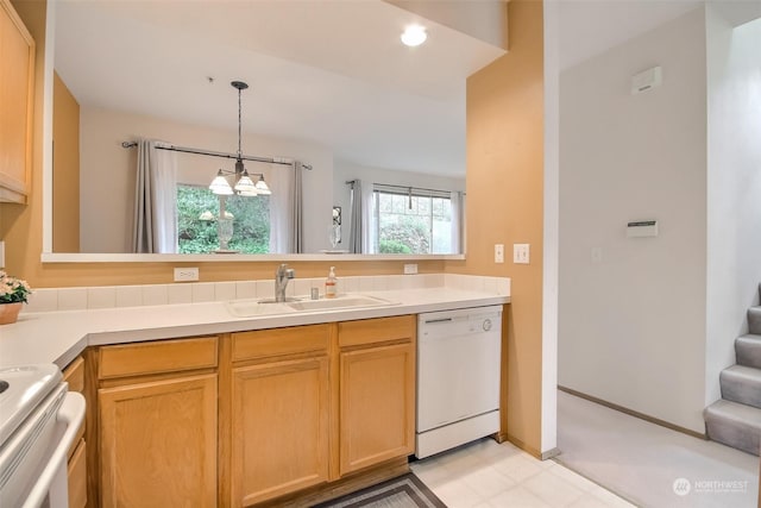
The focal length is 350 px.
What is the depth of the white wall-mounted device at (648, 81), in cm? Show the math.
Opposite edges: (630, 86), (662, 74)
Real span ≈ 22.9 cm
Span in the image = √((662 - 630)² + (86 - 74)²) = 34 px
Distance from the camera = focal length × real span / span in the image = 350 × 22.9 / 34 = 235.7 cm
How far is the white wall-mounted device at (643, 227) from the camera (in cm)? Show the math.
Opposite edges: (626, 229), (657, 228)
Real span ≈ 21.9 cm
Span in the image = √((657 - 626)² + (229 - 228)²) = 31 px
Distance from the camera = focal length × real span / span in the image = 350 × 21.9 / 31 = 247.3 cm
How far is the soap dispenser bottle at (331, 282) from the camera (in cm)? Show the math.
Opposite edges: (331, 266), (331, 298)
Real span ≈ 18.9 cm
Span in the image = 298 - 266 = 32 px
Distance from the camera = focal length × real span / span in the image = 350 × 18.9 / 32 = 206.7 cm
